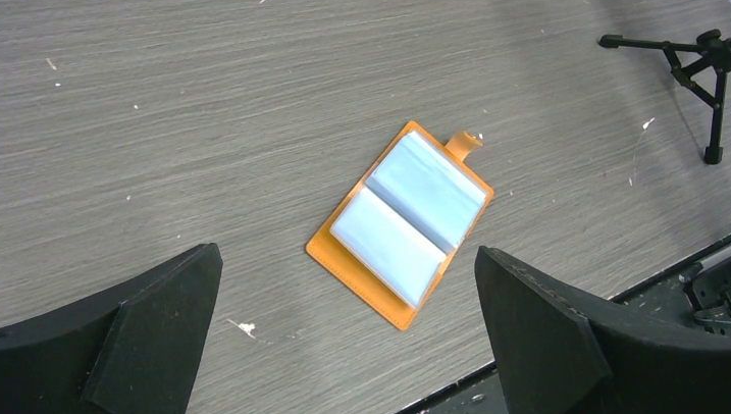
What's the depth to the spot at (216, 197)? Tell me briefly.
Depth: 33.4 centimeters.

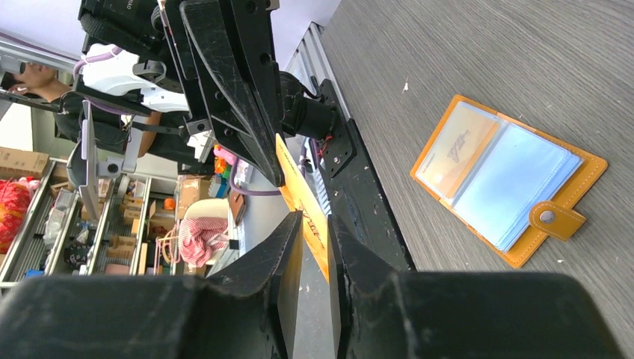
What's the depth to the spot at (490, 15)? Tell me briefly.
Depth: 33.6 centimeters.

